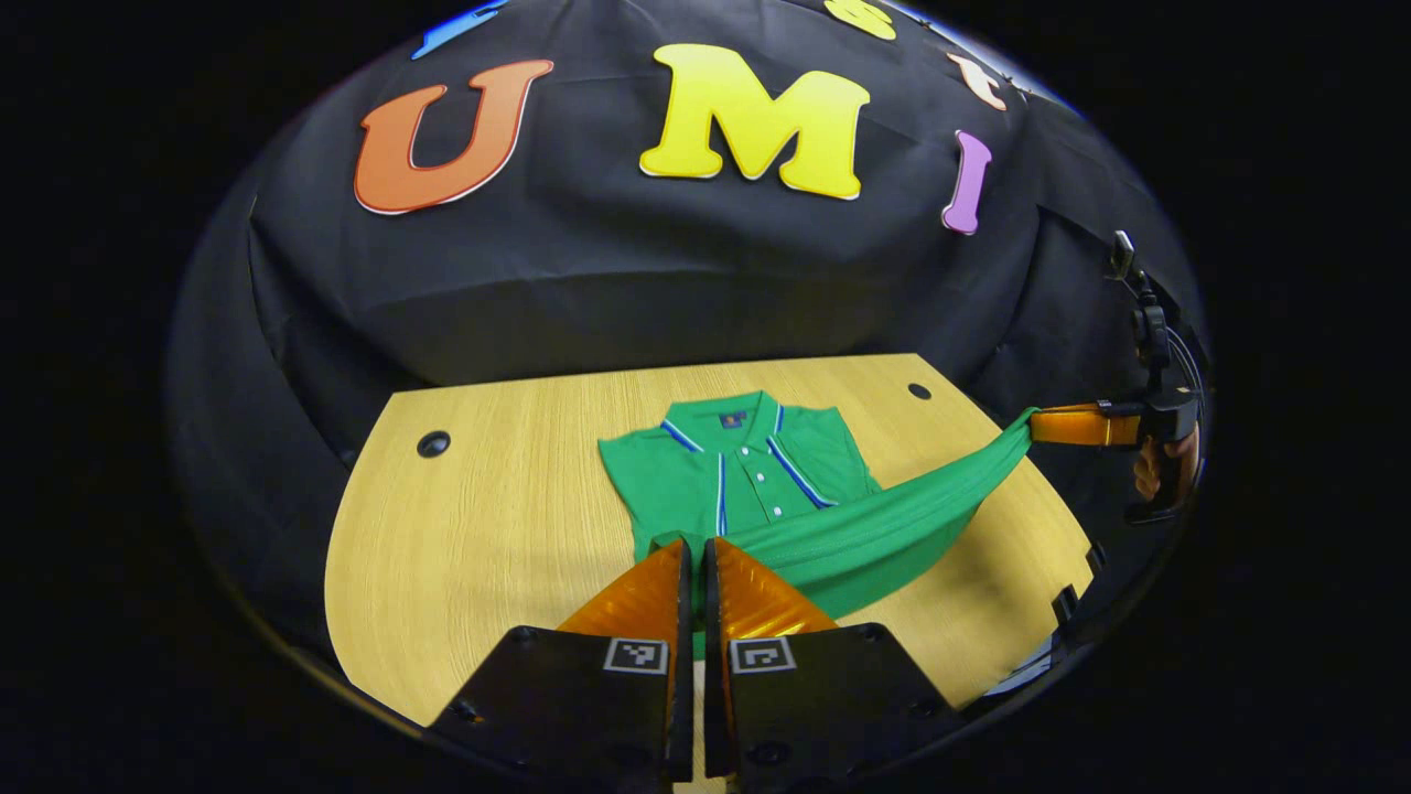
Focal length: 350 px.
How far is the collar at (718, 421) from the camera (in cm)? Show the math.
Physical size ≈ 15.6 cm
Opposite edges: (663, 421), (778, 421)
Size in pixels = 778 - 663 = 115 px
Distance from the camera = focal length * physical size / size in pixels = 350 * 15.6 / 115 = 47.5 cm
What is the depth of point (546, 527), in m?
0.314
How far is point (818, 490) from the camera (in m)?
0.380
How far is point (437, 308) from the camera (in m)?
0.386
